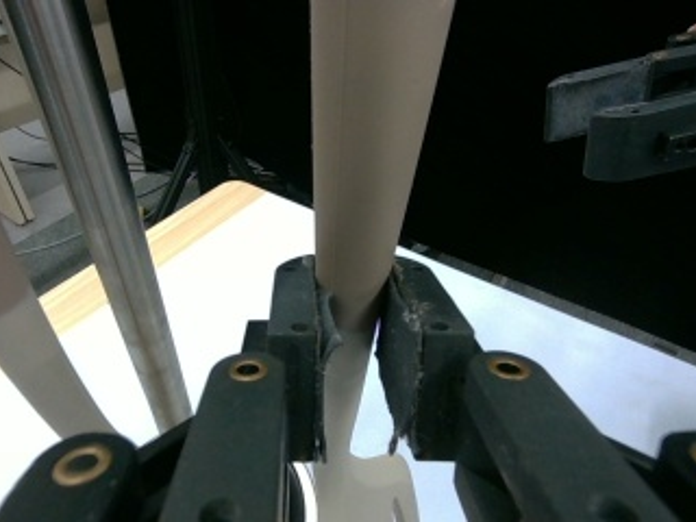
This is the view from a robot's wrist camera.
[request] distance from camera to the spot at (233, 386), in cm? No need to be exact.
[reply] 6 centimeters.
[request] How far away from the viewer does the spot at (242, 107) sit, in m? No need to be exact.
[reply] 1.35 meters.
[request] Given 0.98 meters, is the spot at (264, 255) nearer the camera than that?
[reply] Yes.
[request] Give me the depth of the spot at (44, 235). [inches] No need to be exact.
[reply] 58 inches.
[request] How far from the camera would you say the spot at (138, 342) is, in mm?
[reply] 167 millimeters.
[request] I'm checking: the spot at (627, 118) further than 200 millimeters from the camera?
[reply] No.
